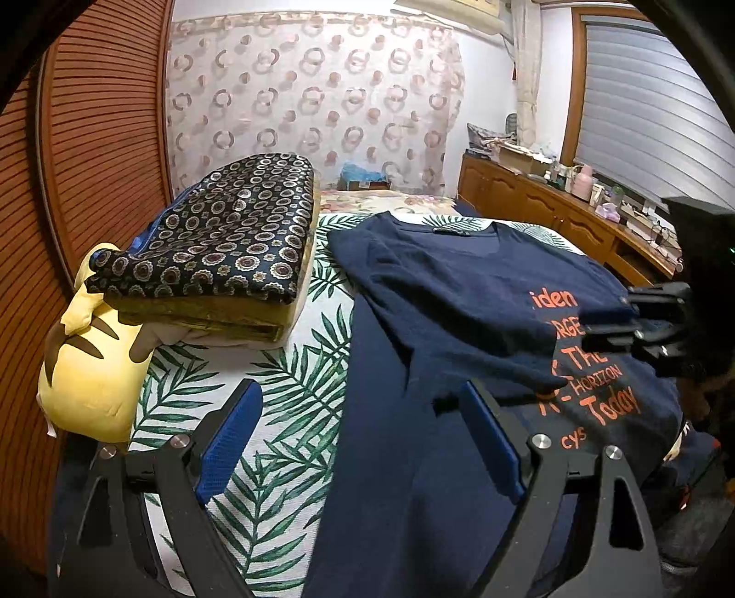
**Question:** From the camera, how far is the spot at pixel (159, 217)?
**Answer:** about 22.2 cm

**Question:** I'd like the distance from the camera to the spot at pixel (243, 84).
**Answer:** about 131.4 cm

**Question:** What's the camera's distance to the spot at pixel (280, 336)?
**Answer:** about 18.2 cm

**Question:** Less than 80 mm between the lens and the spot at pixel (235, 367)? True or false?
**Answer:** false

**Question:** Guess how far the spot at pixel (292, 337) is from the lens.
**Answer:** about 20.6 cm

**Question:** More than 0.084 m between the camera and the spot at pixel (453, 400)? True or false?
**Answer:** true

